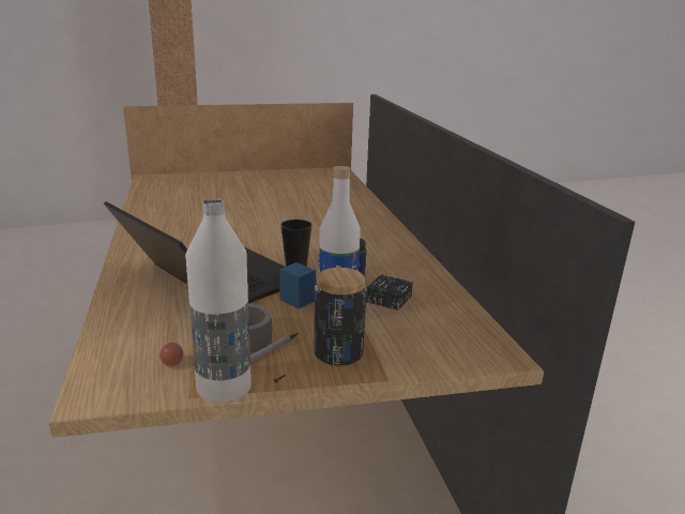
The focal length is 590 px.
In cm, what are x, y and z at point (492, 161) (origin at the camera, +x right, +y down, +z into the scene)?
(33.2, -21.2, 131.8)

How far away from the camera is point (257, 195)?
6.225 feet

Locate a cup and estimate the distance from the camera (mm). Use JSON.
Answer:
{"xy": [295, 241], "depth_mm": 1331}

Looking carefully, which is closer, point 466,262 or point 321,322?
point 321,322

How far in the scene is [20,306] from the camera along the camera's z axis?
2.580 m

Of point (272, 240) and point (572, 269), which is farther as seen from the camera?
point (272, 240)

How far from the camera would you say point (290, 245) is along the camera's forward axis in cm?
133.9

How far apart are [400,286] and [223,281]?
495mm

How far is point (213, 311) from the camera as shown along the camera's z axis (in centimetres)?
84.2

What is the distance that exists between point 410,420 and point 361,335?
3.494ft

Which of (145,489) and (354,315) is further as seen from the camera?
(145,489)

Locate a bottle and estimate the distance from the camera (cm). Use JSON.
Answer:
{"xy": [218, 307], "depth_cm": 84.1}

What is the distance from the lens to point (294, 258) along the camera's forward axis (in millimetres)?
1353

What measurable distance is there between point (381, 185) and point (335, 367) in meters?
1.225

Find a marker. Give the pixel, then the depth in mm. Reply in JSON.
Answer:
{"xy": [272, 347], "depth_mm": 1037}

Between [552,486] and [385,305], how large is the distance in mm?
475

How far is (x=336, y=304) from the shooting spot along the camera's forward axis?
37.69 inches

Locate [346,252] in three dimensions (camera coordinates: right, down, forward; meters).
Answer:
(0.007, -0.009, 1.081)

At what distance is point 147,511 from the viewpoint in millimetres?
1566

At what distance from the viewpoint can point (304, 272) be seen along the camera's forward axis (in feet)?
3.897

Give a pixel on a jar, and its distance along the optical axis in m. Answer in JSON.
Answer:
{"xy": [339, 316], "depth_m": 0.965}
